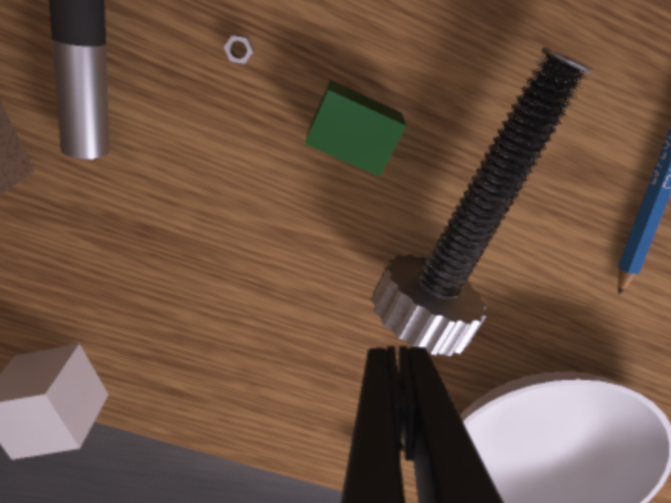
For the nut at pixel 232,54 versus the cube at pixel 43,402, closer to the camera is the nut.
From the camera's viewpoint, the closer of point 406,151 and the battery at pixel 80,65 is the battery at pixel 80,65.
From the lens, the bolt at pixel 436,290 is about 9.0 inches away.
